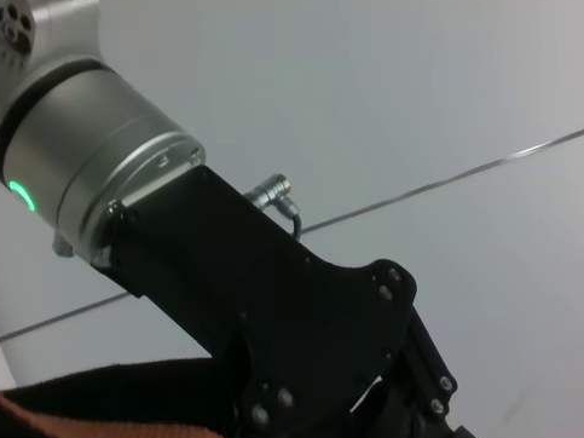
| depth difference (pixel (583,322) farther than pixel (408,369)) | 0.49 m |
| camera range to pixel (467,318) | 0.69 m |
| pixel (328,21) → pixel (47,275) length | 0.34 m |
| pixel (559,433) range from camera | 0.71 m |
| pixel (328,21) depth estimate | 0.67 m |
